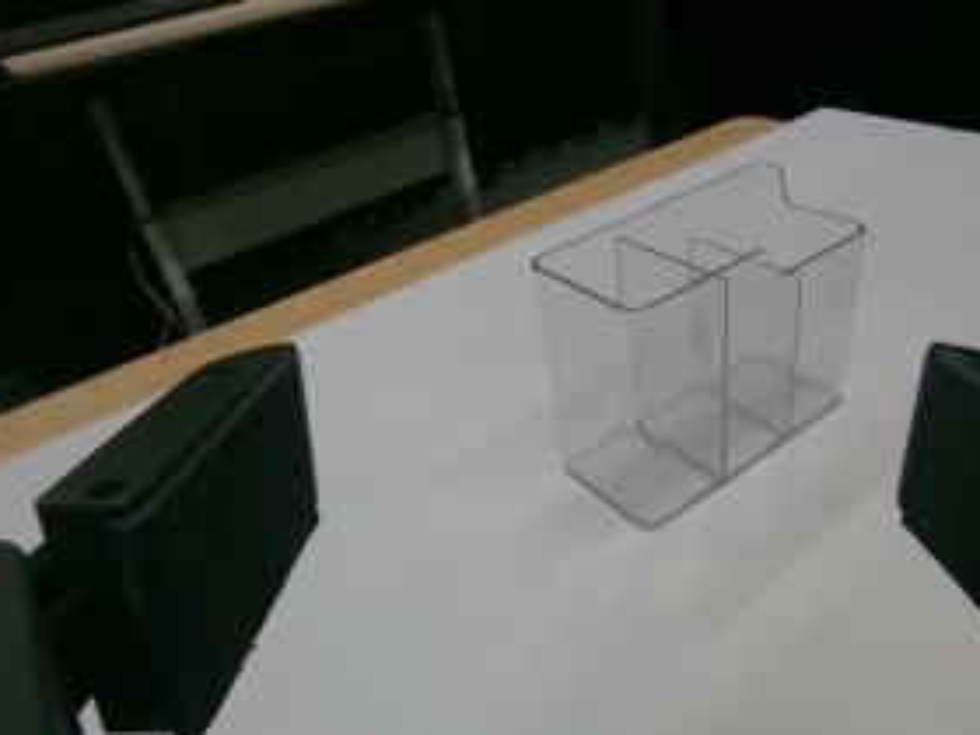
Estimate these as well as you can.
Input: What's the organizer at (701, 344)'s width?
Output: about 134 mm
